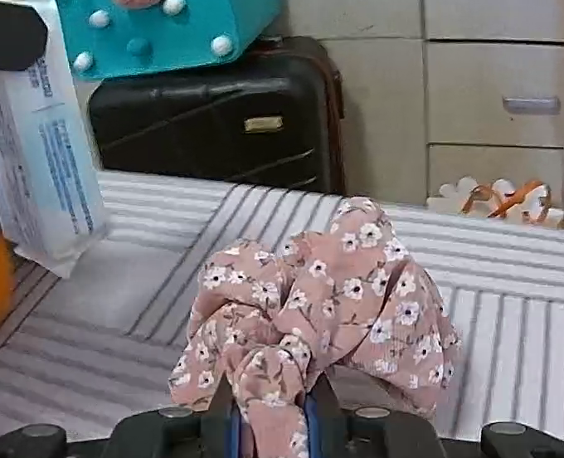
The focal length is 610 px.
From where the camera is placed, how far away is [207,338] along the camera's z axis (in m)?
0.135

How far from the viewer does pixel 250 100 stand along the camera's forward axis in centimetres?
83.2

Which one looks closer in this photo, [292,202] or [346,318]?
[346,318]

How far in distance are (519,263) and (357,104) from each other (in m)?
0.810

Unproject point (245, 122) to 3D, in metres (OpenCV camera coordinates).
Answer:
(-0.051, -0.148, 0.849)

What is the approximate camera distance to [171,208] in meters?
0.332

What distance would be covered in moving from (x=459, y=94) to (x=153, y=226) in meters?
0.791

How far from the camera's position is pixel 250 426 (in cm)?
11.2

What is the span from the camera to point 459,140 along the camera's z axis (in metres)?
1.038

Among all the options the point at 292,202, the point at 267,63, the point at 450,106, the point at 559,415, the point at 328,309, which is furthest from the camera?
the point at 450,106

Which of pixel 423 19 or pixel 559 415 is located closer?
pixel 559 415

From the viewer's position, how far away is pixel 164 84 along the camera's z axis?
86.0 cm

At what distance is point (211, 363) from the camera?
132 mm

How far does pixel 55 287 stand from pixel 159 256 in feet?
0.175

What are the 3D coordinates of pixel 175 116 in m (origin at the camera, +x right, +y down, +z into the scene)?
(-0.150, -0.160, 0.860)

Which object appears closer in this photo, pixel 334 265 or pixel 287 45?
pixel 334 265

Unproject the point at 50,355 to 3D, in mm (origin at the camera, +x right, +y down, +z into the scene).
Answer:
(-99, 54, 247)

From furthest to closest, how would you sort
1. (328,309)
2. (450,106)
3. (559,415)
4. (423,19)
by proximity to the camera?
(450,106) > (423,19) > (559,415) > (328,309)

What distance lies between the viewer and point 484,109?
3.248 feet

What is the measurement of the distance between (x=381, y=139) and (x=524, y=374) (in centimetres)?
88.8

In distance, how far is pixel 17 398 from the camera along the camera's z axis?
0.747 feet

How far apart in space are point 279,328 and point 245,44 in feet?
2.489

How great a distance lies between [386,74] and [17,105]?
0.901 metres
